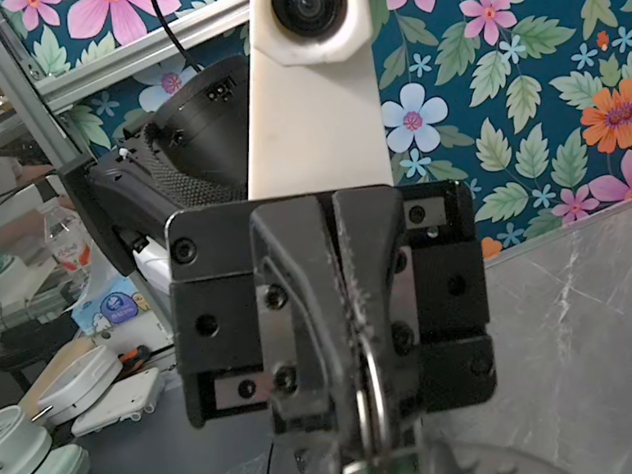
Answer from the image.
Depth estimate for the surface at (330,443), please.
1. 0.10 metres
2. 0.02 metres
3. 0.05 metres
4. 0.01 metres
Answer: 1
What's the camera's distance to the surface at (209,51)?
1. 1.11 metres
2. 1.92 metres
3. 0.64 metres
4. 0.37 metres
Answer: 3
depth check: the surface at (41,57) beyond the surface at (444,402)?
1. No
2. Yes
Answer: 2
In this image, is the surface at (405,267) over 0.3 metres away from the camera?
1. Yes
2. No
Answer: 2
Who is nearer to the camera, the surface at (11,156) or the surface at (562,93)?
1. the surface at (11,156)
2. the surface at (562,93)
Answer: 2
